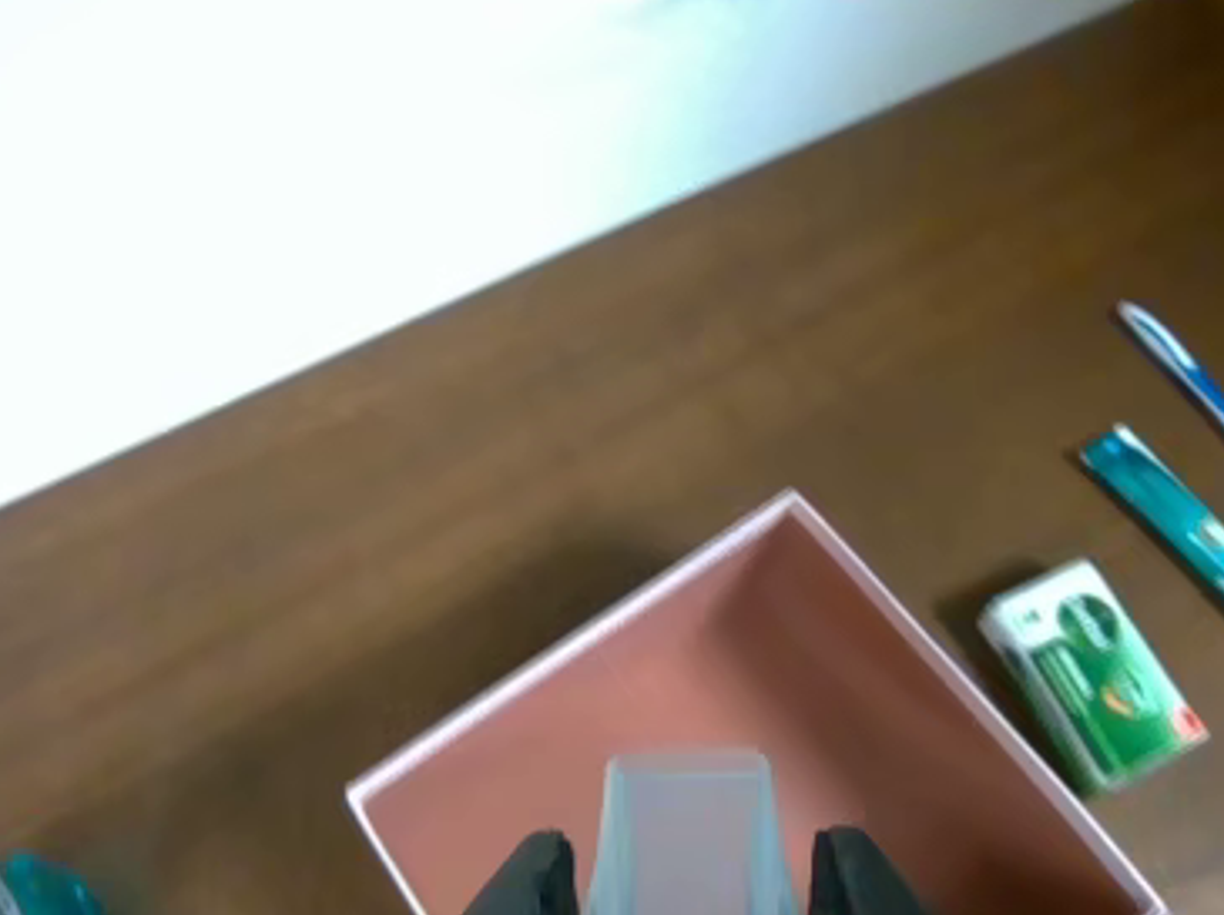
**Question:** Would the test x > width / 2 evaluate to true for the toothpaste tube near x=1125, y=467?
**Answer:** yes

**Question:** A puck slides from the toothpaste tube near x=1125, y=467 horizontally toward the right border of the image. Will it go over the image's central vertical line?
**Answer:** no

